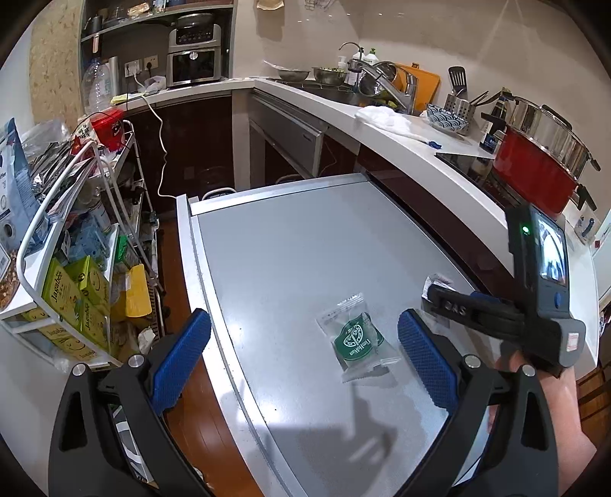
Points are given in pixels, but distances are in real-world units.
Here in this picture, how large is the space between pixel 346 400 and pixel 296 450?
70mm

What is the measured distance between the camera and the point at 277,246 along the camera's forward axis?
318mm

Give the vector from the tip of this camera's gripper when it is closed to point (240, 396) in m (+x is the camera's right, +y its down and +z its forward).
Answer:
(-0.058, 0.101, 0.051)

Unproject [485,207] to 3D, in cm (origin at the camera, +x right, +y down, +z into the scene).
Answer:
(24.4, -5.7, 24.1)

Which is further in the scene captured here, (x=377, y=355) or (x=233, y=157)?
(x=233, y=157)

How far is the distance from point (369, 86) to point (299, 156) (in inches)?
23.97

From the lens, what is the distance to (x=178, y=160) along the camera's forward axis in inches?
41.70

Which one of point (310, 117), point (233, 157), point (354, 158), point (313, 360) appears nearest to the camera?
point (313, 360)

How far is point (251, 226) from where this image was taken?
0.342 m

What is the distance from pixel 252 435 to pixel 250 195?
345 mm

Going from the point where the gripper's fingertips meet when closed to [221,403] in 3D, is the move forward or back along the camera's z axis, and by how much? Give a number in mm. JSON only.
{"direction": "forward", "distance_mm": 30}

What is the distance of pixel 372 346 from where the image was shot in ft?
0.645

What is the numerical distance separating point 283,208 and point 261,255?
0.358ft

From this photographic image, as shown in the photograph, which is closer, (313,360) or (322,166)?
(313,360)

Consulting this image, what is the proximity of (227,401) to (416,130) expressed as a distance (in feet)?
2.029

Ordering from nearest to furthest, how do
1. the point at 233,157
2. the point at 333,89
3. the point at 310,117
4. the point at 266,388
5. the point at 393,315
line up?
the point at 266,388 < the point at 393,315 < the point at 310,117 < the point at 333,89 < the point at 233,157

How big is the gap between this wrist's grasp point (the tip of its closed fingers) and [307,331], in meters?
0.120

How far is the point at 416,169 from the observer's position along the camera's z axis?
33.1cm

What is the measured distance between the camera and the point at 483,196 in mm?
267

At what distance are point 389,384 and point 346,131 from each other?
47.3cm

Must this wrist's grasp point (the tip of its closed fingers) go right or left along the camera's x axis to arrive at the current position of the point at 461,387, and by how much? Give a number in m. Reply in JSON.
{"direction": "right", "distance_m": 0.055}

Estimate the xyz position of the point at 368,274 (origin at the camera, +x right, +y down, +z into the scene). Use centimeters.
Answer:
(8.6, 3.2, 30.1)

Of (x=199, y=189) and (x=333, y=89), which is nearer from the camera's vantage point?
(x=333, y=89)

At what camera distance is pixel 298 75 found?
0.849m

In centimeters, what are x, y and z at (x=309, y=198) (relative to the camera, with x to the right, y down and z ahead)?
(1.0, -8.9, 40.3)

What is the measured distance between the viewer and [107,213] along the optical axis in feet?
1.854

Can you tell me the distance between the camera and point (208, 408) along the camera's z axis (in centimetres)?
68.4
